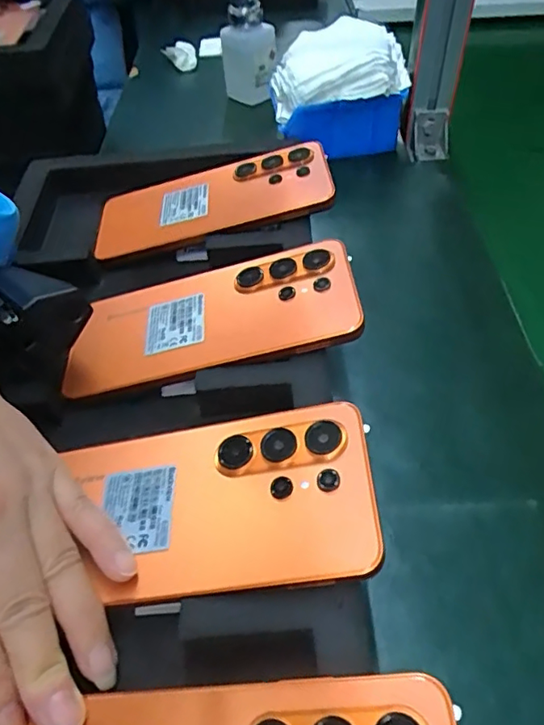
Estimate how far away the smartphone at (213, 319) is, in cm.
31.2
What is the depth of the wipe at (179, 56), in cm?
81.4
